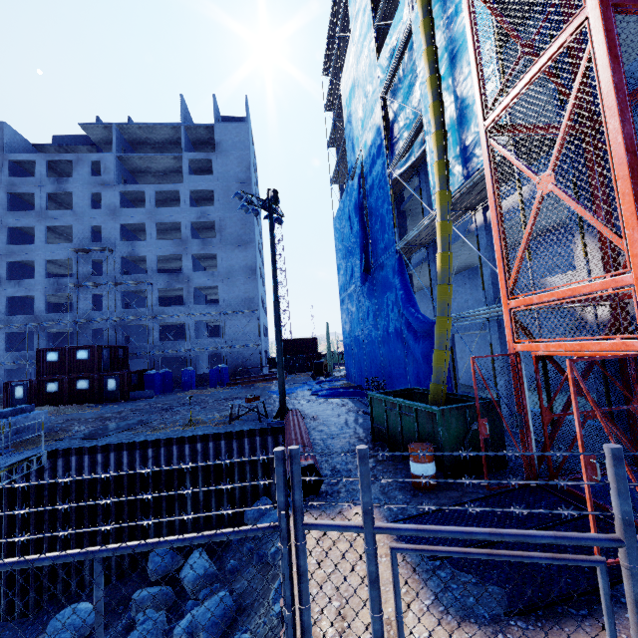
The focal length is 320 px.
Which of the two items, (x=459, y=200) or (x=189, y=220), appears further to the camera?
(x=189, y=220)

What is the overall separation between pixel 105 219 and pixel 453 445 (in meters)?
43.6

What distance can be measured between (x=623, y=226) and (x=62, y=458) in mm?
18517

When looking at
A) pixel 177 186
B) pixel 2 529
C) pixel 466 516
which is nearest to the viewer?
pixel 466 516

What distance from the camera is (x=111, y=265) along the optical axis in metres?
36.9

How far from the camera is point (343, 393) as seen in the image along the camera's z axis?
2127 centimetres

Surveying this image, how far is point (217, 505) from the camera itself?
1366cm

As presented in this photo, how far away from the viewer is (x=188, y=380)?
33.9m

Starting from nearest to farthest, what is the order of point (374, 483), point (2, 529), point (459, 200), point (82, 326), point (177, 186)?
point (374, 483) < point (459, 200) < point (2, 529) < point (82, 326) < point (177, 186)

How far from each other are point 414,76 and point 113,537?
22915mm

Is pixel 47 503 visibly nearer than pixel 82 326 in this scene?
Yes

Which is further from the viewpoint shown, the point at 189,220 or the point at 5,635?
the point at 189,220

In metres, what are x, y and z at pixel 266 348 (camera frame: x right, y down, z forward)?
(-7.92, 4.45, 48.28)

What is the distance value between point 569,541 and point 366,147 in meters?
21.4

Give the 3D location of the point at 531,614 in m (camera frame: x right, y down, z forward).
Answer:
(2.48, 3.44, 3.71)

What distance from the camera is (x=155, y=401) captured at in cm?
2678

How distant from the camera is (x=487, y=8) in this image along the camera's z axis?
751 cm

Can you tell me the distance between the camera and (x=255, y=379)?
34.0 m

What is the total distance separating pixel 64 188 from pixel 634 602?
5020 centimetres

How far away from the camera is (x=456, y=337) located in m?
21.8

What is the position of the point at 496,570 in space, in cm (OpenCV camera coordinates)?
(244, 345, 437)

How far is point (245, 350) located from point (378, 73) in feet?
95.8

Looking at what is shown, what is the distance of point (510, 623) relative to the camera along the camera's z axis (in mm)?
3588
